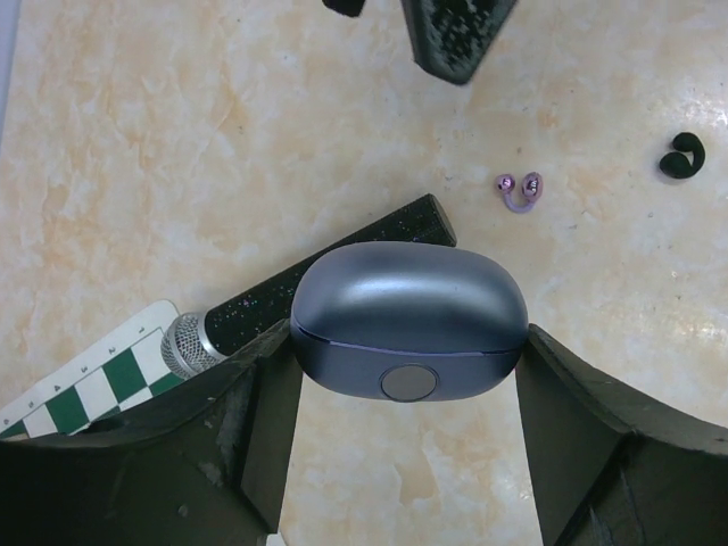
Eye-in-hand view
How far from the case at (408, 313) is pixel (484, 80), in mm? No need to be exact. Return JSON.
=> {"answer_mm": 261}
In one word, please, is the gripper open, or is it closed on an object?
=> Closed
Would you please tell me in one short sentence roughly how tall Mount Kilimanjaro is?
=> Mount Kilimanjaro is about 5,895 metres tall.
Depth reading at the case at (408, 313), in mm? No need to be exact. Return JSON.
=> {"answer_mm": 116}
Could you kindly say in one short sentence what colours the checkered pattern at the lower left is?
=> The checkered pattern is green and white.
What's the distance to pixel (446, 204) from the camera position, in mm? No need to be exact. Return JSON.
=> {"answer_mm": 335}
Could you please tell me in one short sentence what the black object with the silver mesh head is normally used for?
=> It is a microphone, normally used to pick up sound such as a voice.
